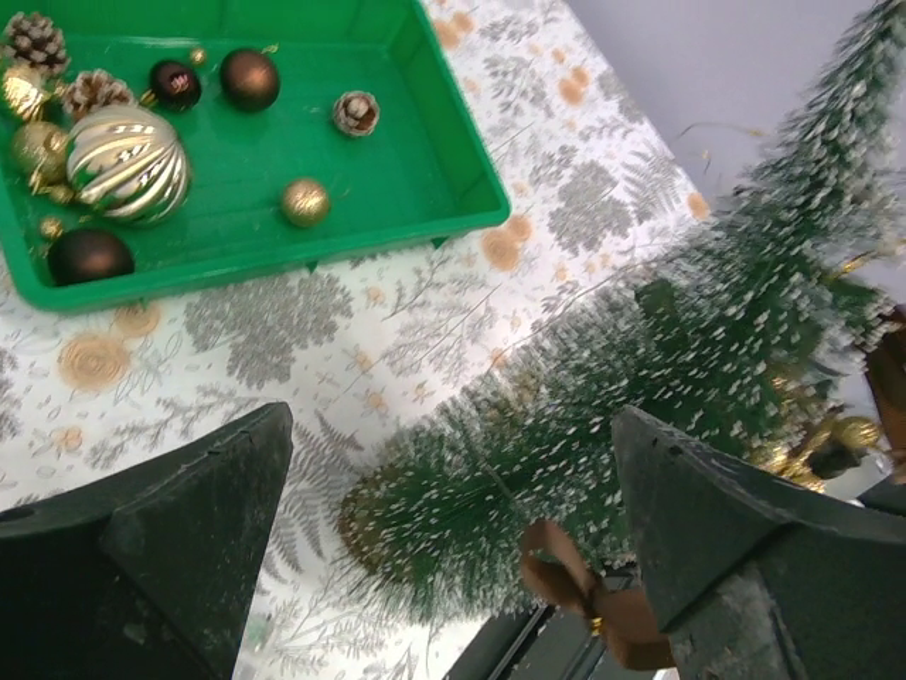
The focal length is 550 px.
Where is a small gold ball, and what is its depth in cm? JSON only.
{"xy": [306, 201], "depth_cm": 43.5}
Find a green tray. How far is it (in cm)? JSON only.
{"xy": [414, 183], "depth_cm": 53.3}
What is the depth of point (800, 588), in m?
0.068
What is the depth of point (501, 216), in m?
0.498
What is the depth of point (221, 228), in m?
0.430
